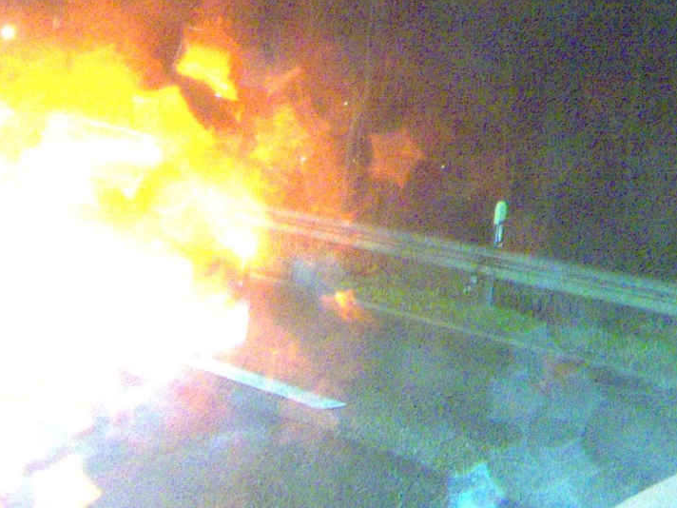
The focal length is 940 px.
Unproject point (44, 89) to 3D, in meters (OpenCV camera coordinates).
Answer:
(-6.64, -3.72, 23.49)

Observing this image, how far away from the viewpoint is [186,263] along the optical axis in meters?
5.24

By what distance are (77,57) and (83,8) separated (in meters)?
1.15

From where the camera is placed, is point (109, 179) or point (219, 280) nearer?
point (109, 179)

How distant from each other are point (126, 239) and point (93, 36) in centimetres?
1982

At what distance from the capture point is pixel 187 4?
25.4 m

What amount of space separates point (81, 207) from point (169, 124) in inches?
611

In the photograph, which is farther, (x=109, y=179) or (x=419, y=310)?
(x=419, y=310)

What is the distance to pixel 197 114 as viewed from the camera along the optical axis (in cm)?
1910

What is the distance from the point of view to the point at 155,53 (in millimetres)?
24862

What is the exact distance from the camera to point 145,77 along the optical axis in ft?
78.9

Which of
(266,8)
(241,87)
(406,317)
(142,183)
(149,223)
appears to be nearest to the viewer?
(149,223)

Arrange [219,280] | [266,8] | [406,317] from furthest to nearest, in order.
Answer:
1. [266,8]
2. [406,317]
3. [219,280]

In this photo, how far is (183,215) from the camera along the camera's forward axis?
16.8 feet

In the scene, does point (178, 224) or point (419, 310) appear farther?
point (419, 310)

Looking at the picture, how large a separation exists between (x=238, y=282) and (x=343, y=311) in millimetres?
5066

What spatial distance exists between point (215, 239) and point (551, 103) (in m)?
11.3

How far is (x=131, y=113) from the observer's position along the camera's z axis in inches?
829

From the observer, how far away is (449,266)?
10.3 metres

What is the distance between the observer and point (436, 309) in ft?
32.9

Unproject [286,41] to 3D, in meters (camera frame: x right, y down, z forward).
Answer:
(-0.90, -3.70, 17.36)

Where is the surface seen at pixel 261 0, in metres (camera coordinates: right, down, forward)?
(-1.39, -4.47, 17.60)

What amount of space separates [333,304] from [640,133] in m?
7.21
